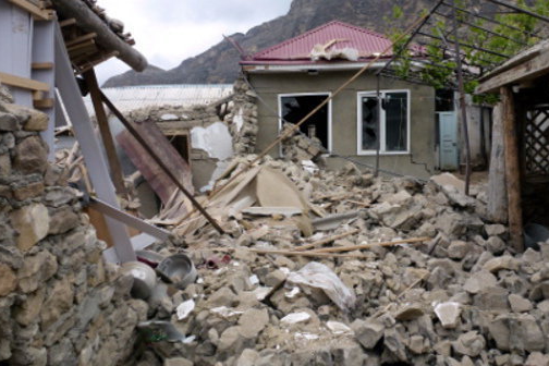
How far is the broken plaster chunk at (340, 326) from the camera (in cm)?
360.9
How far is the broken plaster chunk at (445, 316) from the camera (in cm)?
364.5
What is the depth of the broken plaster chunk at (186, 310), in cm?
367.0
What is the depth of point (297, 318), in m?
3.73
